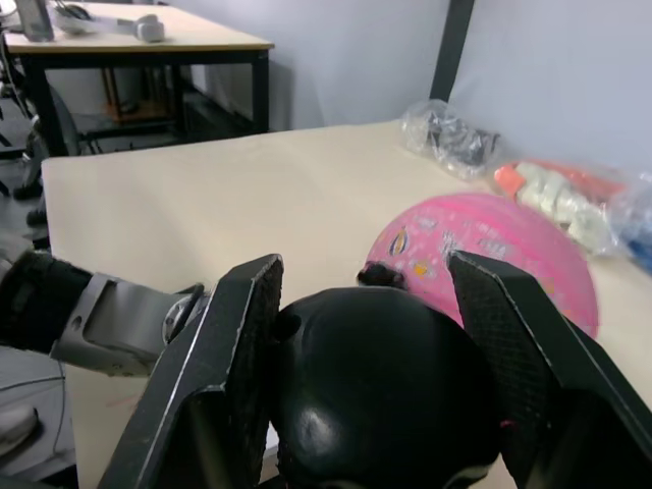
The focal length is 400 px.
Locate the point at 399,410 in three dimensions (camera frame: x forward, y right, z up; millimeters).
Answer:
(64, 12, -27)

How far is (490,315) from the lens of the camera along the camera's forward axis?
3.01 inches

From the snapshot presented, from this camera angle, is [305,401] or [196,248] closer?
[305,401]

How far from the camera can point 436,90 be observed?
1.014 meters

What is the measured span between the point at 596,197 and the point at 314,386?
25.15 inches

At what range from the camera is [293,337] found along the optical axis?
75 mm

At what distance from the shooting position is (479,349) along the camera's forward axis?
8.0 centimetres

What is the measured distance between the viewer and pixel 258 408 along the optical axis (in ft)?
0.232

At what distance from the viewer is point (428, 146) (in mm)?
765

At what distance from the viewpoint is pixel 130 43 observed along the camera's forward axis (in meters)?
1.241

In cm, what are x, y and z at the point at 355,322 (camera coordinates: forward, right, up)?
(7.5, 0.5, -1.5)

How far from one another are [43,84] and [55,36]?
0.559 feet

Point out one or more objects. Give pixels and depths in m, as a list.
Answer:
- ball [489,246]: 0.251 m

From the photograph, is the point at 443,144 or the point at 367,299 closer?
the point at 367,299

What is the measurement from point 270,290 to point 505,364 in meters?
0.047

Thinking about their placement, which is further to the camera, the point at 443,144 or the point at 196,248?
the point at 443,144

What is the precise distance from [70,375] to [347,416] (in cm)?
34.9

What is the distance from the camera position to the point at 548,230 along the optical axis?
262mm
